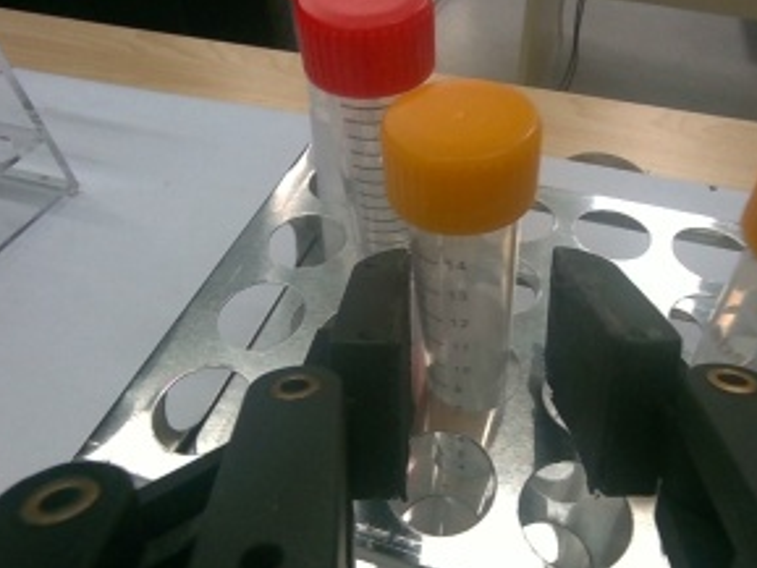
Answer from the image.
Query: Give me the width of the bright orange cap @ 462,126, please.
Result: Somewhere near 1.9 cm.
